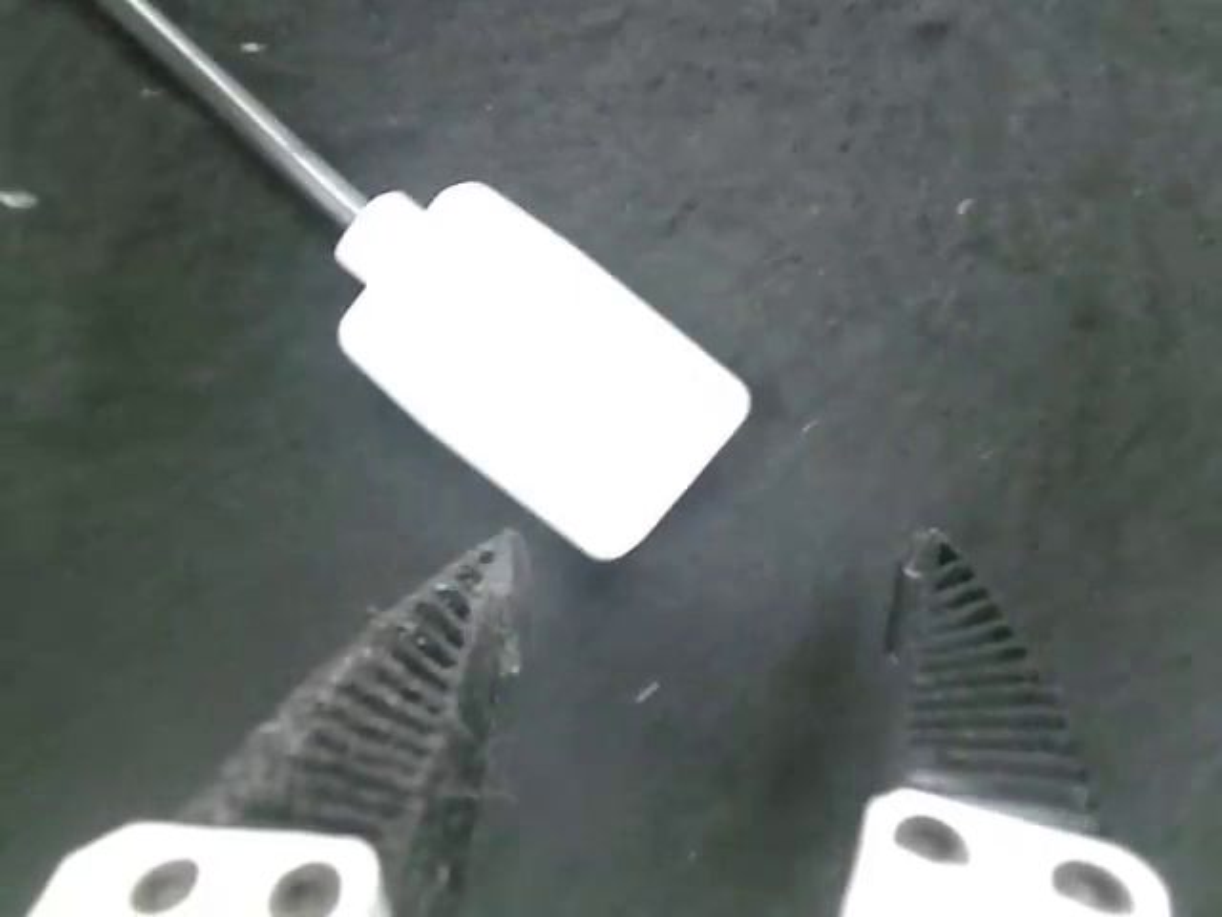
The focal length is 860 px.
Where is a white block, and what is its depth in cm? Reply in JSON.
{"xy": [547, 362], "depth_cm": 11.3}
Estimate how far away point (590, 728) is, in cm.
14.3
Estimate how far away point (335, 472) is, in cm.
13.2
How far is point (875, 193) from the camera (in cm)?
13.0
